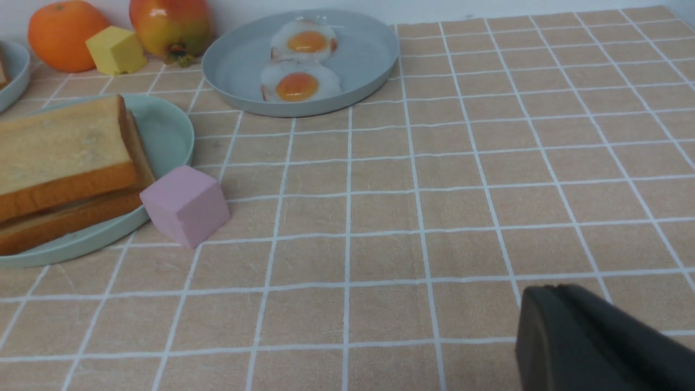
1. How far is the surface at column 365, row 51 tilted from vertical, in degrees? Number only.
84
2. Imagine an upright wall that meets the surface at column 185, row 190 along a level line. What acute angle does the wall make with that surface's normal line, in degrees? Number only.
1
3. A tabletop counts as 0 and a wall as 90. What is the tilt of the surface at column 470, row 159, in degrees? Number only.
0
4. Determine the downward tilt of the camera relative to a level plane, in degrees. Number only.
42
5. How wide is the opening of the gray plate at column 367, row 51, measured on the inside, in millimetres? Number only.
179
